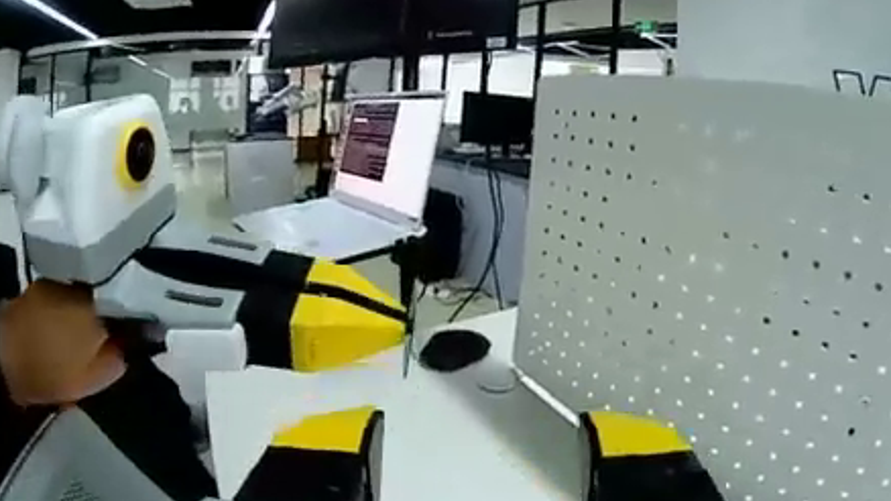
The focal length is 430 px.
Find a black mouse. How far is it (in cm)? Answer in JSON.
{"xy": [452, 351], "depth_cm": 56.4}
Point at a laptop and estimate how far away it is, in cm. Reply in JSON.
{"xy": [371, 210], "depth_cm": 82.9}
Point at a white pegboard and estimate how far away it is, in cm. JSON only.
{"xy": [841, 286], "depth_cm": 20.3}
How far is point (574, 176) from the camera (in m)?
0.423
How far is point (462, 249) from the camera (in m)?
2.745
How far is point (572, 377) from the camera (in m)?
0.441
